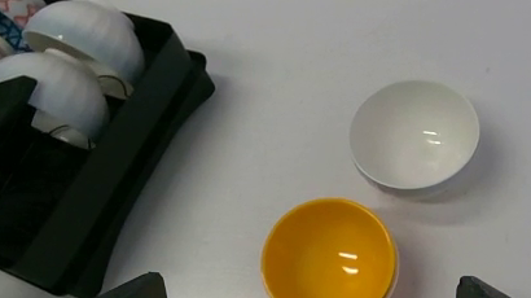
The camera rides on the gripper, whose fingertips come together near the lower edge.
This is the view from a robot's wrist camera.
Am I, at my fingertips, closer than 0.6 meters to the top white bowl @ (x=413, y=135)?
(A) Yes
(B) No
(A)
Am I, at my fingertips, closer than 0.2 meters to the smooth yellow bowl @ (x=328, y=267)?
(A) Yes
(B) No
(B)
